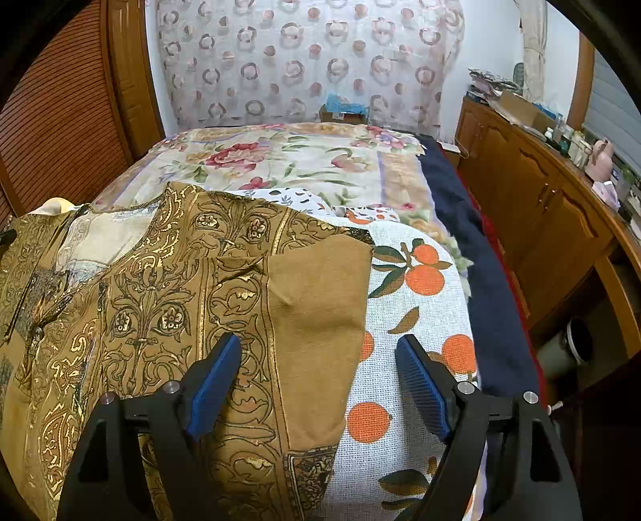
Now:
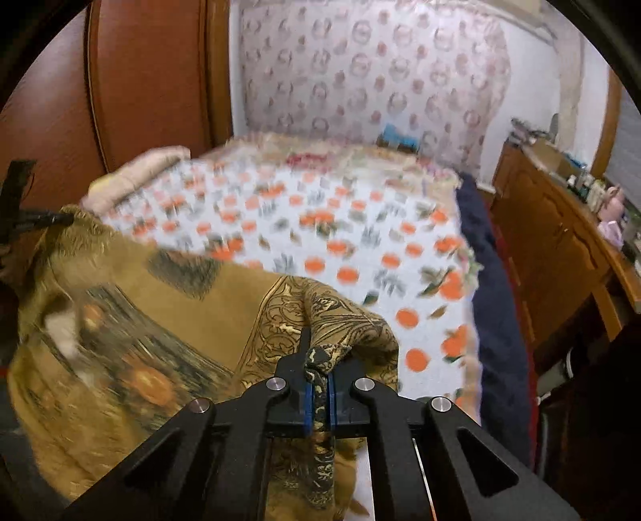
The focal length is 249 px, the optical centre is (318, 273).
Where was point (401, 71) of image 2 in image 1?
[338, 35]
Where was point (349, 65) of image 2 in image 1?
[278, 38]
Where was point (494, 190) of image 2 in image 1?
[458, 150]
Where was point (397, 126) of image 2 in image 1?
[341, 94]
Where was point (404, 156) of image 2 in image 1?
[352, 126]
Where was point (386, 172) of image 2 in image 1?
[331, 149]
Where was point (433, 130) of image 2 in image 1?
[382, 93]
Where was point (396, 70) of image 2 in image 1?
[332, 35]
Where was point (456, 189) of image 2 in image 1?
[419, 158]
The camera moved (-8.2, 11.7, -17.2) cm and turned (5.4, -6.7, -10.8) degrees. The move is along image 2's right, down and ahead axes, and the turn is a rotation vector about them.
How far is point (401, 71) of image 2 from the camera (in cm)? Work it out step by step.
Match in image 1: (338, 35)
Lens distortion: too large to triangulate
Depth ≈ 133.9 cm
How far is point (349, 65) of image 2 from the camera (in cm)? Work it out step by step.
Match in image 1: (278, 38)
Lens distortion: too large to triangulate
Depth ≈ 142.1 cm
